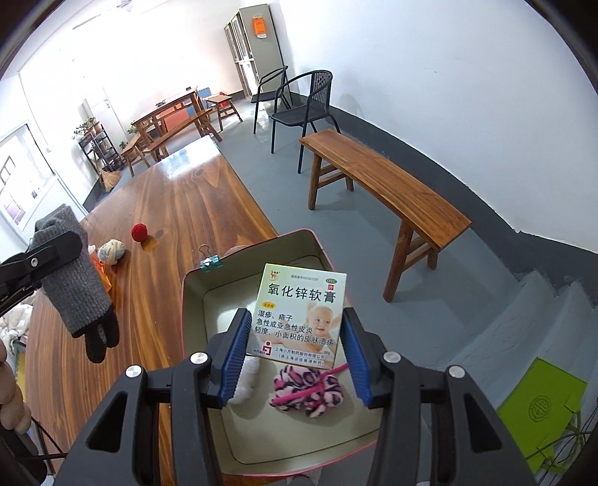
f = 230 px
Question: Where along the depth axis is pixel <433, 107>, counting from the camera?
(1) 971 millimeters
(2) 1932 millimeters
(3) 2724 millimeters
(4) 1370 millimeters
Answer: 1

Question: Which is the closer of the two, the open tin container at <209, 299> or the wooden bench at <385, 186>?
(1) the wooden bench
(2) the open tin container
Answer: 2

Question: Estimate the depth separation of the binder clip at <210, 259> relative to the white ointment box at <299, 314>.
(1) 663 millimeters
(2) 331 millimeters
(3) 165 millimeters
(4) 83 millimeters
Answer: 3

